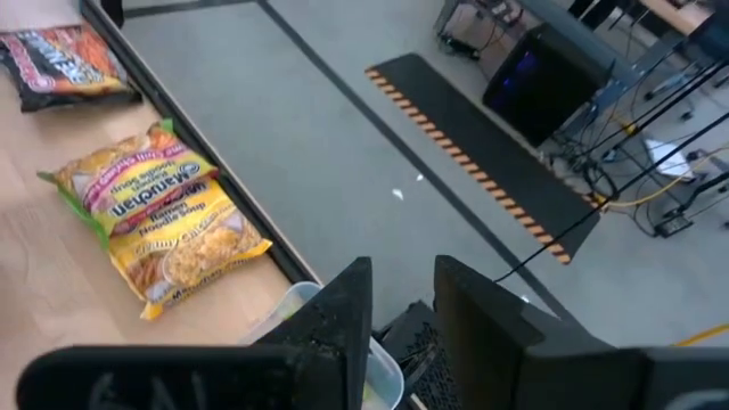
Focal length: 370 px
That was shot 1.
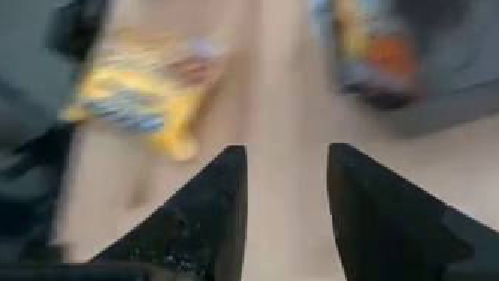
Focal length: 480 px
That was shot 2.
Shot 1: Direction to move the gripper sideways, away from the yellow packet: right.
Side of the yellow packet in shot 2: left.
